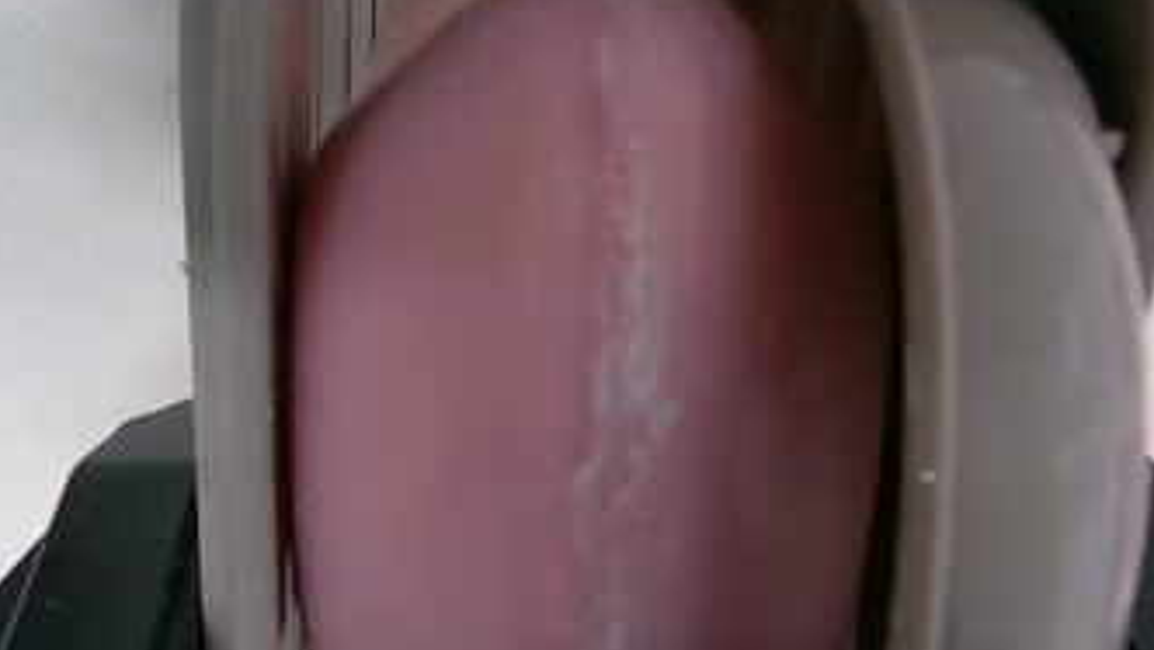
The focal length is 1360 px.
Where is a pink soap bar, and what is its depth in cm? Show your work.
Location: (592, 335)
Opposite edges: (293, 392), (884, 392)
Size in pixels = 884 - 293 = 591 px
Real size ≈ 2.5 cm
Depth = focal length * real size / size in pixels = 1360 * 2.5 / 591 = 5.8 cm
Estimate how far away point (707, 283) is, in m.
0.054
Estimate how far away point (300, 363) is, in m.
0.061
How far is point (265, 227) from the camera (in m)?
0.061
